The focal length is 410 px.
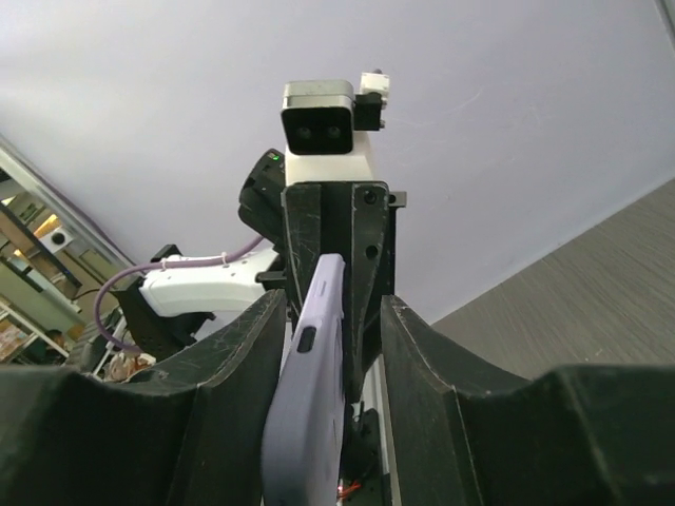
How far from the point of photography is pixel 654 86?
67.5 cm

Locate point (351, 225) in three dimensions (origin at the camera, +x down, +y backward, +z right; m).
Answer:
(-0.016, -0.243, 0.007)

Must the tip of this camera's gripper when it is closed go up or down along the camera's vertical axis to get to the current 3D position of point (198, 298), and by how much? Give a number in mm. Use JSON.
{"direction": "down", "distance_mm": 33}

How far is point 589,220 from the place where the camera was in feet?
2.428

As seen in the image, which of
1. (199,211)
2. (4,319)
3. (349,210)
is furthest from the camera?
(4,319)

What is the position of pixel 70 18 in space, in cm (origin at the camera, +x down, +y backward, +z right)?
(-37.4, -65.3, -42.9)

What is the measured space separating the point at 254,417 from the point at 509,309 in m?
0.675

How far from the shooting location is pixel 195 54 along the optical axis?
67.1 cm

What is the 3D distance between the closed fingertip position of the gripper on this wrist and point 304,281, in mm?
85

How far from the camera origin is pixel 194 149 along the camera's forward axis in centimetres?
74.2

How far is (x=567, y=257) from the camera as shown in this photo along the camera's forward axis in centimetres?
69.5

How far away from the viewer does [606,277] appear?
610 millimetres

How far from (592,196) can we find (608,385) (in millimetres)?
860

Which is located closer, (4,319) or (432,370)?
(432,370)

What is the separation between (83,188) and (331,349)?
0.811 meters

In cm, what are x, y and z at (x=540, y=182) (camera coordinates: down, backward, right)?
(-12.8, -75.2, 36.9)

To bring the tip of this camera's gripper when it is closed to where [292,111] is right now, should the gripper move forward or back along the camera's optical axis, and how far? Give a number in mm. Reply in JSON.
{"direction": "forward", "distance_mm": 86}

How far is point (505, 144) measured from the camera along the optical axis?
72.5cm

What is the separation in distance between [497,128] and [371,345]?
1.948ft

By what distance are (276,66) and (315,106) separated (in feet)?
1.658

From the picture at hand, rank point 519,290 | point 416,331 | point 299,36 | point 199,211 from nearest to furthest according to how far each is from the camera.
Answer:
point 416,331, point 299,36, point 519,290, point 199,211

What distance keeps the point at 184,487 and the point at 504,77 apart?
2.483ft

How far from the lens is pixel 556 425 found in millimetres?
37

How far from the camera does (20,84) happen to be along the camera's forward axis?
0.702 meters

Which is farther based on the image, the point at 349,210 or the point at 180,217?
the point at 180,217

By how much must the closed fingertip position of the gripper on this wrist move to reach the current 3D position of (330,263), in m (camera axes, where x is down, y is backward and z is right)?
(-0.013, -0.067, -0.002)

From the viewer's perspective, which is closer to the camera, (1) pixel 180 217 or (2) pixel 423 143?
(2) pixel 423 143
